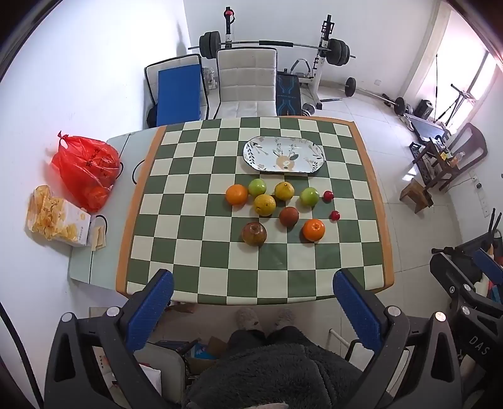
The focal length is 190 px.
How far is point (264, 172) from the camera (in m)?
0.614
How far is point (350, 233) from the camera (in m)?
0.533
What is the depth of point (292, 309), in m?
1.133
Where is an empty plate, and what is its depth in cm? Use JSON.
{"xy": [284, 154], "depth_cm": 63.6}
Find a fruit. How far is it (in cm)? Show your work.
Location: (265, 204)
Opposite edges: (264, 193), (264, 217)
Size in the image = 217 − 193 = 24 px
Real size ≈ 6.3 cm
Distance = focal length × real size ÷ size in the image = 190 × 6.3 ÷ 24 = 49.9 cm
